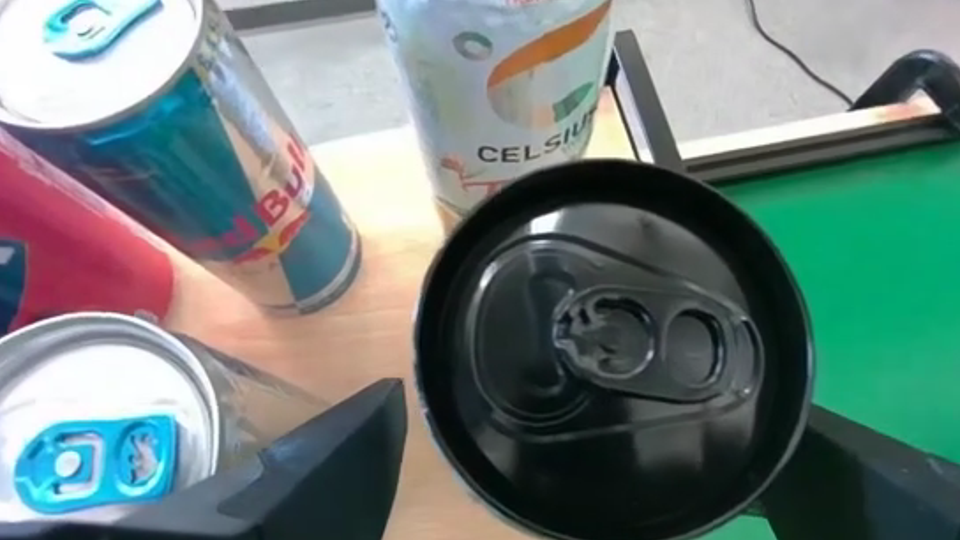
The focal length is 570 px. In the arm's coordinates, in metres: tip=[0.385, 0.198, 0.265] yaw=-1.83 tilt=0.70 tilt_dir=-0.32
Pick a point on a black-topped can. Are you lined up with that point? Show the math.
Black-topped can: pixel (613, 343)
Spot straight below the gripper: (573, 405)
Offset right in the picture ≈ 0.003 m
Offset up in the picture ≈ 0.005 m
Picture right, in the arm's axes = (cos(yaw), sin(yaw)) = (cos(-1.83), sin(-1.83)) = (-0.256, -0.967)
Picture up, in the arm's axes = (-sin(yaw), cos(yaw)) = (0.967, -0.256)
Move = offset right × picture right + offset up × picture up = 0.003 × (-0.256, -0.967) + 0.005 × (0.967, -0.256) = (0.004, -0.004) m
New position = tip + move = (0.385, 0.198) + (0.004, -0.004) = (0.389, 0.194) m
Length of the move = √(0.004² + (-0.004)²) = 0.006 m
Lined up (within 0.02 m)? 0.006 < 0.02, so yes
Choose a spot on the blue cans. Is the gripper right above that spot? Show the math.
Blue cans: pixel (165, 126)
Spot straight below the gripper: (573, 405)
Offset right in the picture ≈ -0.087 m
Offset up in the picture ≈ 0.059 m
Picture right, in the arm's axes = (cos(yaw), sin(yaw)) = (cos(-1.83), sin(-1.83)) = (-0.256, -0.967)
Picture up, in the arm's axes = (-sin(yaw), cos(yaw)) = (0.967, -0.256)
Move = offset right × picture right + offset up × picture up = -0.087 × (-0.256, -0.967) + 0.059 × (0.967, -0.256) = (0.079, 0.069) m
New position = tip + move = (0.385, 0.198) + (0.079, 0.069) = (0.464, 0.267) m
Length of the move = √(0.079² + 0.069²) = 0.105 m
Lined up (within 0.02 m)? 0.105 ≥ 0.02, so no
